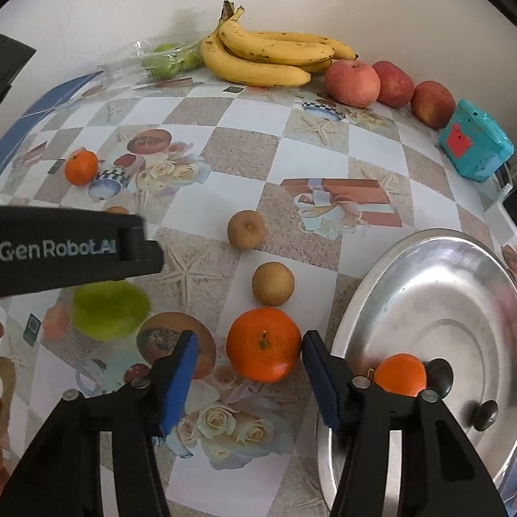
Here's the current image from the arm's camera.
| range the smooth oval green fruit at (110, 309) to the steel bowl at (438, 295) | 23.4cm |
| width (the orange at (263, 340)) | 3.7cm |
| deeper object, the orange at (263, 340) vs the steel bowl | the steel bowl |
